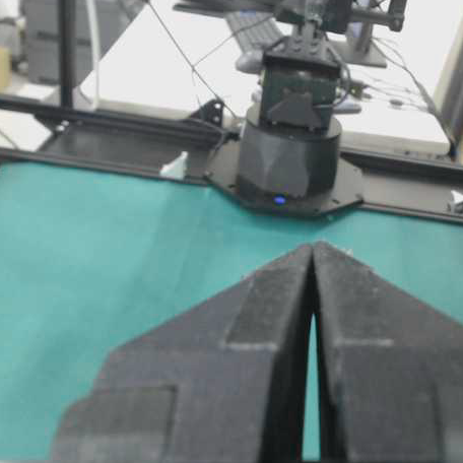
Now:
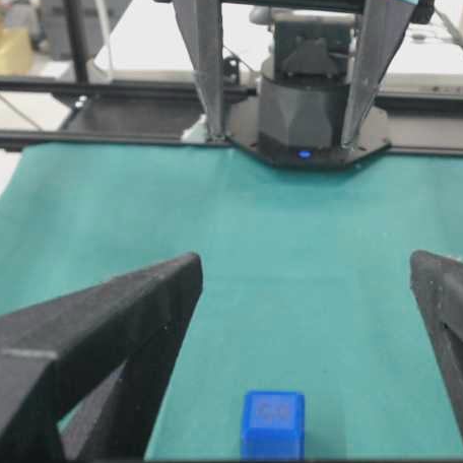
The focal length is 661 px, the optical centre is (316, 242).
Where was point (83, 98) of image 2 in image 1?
[65, 123]
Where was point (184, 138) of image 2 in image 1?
[163, 172]
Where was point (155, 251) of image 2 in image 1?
[124, 279]
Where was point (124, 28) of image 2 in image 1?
[111, 61]
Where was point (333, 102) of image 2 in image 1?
[313, 153]
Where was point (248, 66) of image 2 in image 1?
[231, 111]
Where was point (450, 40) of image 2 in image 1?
[425, 108]
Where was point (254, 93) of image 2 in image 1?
[236, 137]
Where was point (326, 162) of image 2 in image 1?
[300, 211]
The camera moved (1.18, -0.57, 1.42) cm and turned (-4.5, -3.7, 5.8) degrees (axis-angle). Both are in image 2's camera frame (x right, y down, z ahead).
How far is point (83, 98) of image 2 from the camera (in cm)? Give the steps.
In image 1: (65, 123)
Lens distortion: small
Corrected for the turn = (65, 123) rotated by (4.5, 3.7, -5.8) degrees = (96, 96)
Parallax in x = 96 − 83 = 13 px
Pixels from centre = 96 − 316 = -220 px
Depth = (focal length × move right − pixels from centre × move ahead) / parallax = (661 × 1.18 − (-220) × 1.42) / 13 = (779.98 − (-312.4)) / 13 = 1092.38 / 13 = 84.0 cm
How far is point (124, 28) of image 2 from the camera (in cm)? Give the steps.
In image 1: (111, 61)
Lens distortion: small
Corrected for the turn = (111, 61) rotated by (4.5, 3.7, -5.8) degrees = (133, 28)
Parallax in x = 133 − 124 = 9 px, too small to triangulate
Estimated depth ≈ 108.1 cm
